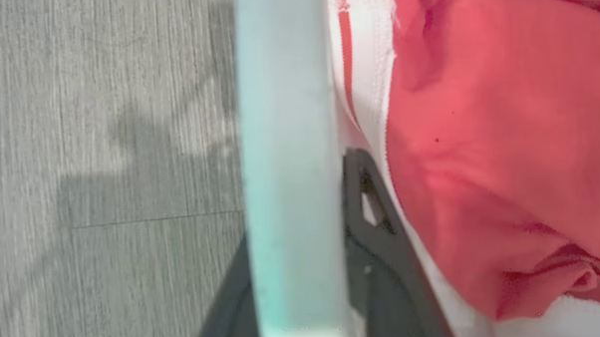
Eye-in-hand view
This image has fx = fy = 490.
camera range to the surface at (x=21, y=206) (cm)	23.0
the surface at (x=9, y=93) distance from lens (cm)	22.5
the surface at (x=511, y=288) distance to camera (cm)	17.4
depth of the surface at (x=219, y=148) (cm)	22.9
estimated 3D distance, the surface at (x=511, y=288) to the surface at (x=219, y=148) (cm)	13.5
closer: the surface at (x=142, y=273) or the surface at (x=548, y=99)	surface at (x=548, y=99)
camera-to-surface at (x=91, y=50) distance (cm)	22.4
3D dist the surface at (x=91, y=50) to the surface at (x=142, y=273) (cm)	10.4
